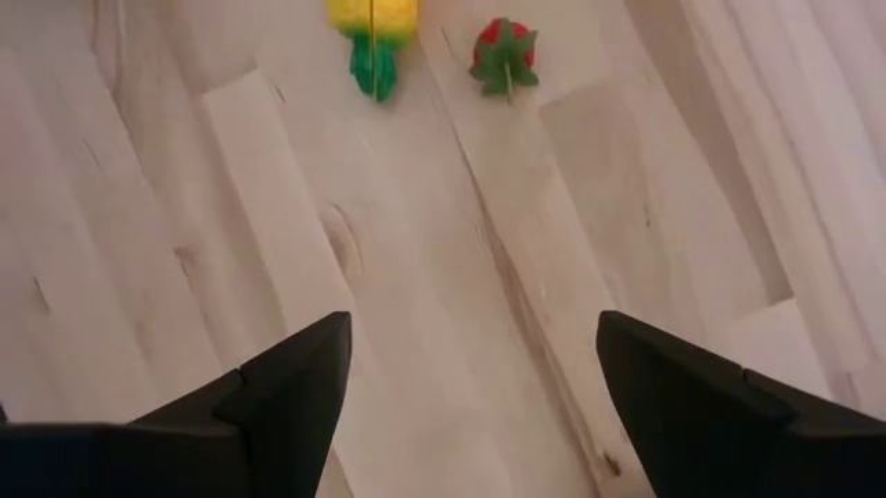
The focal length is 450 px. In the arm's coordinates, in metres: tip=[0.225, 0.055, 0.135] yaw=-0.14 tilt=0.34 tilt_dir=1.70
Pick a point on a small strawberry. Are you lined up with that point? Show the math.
Small strawberry: pixel (501, 51)
Spot straight below the gripper: (482, 276)
Error right in the image ≈ 0.009 m
Error up in the image ≈ 0.115 m
Image right, in the arm's axes = (cos(yaw), sin(yaw)) = (cos(-0.14), sin(-0.14)) = (0.990, -0.140)
Image up, in the arm's axes = (-sin(yaw), cos(yaw)) = (0.140, 0.990)
Move = error right * image right + error up * image up = 0.009 * (0.990, -0.140) + 0.115 * (0.140, 0.990) = (0.025, 0.113) m
Goal = tip + move = (0.225, 0.055) + (0.025, 0.113) = (0.250, 0.168) m
Length of the move = sqrt(0.025^2 + 0.113^2) = 0.116 m
Lined up (within 0.02 m)? 0.116 >= 0.02, so no
